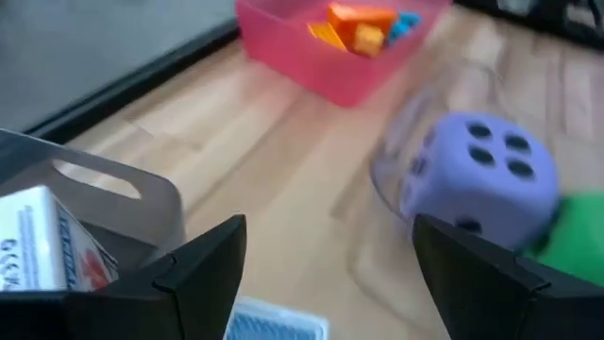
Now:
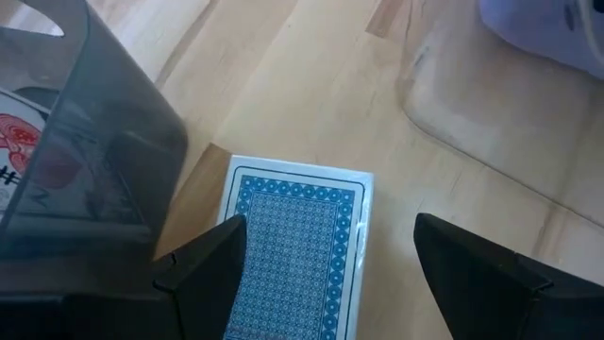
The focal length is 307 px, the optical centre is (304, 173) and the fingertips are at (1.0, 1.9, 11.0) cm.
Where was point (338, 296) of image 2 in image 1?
out of view
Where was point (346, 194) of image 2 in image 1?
[310, 334]
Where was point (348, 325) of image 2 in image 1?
out of view
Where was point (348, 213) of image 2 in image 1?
out of view
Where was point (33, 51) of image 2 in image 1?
[111, 207]
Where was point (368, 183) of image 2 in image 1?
[325, 328]
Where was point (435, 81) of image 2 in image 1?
[373, 258]
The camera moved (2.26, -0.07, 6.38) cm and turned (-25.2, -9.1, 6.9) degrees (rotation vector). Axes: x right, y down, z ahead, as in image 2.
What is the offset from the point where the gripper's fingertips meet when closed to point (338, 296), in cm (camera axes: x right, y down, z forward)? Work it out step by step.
Same point in image 1: out of view, so can't triangulate
Estimated depth ≈ 12.0 cm
Right of the camera = (x - centre x) * depth / focal length = (338 - 304) * 12.0 / 307 = 1.3 cm
Down from the camera = (y - centre y) * depth / focal length = (296 - 173) * 12.0 / 307 = 4.8 cm
Offset = (right, down, depth) - fingertips = (1.3, 4.8, 12.0) - (1.0, 1.9, 11.0) = (0.3, 2.9, 1.0) cm
Between the fingers? no
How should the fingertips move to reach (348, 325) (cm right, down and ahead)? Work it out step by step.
Same point in image 1: out of view, so can't triangulate
Estimated depth ≈ 11.8 cm
Right of the camera = (x - centre x) * depth / focal length = (348 - 304) * 11.8 / 307 = 1.7 cm
Down from the camera = (y - centre y) * depth / focal length = (325 - 173) * 11.8 / 307 = 5.8 cm
Offset = (right, down, depth) - fingertips = (1.7, 5.8, 11.8) - (1.0, 1.9, 11.0) = (0.7, 3.9, 0.8) cm
Between the fingers? no
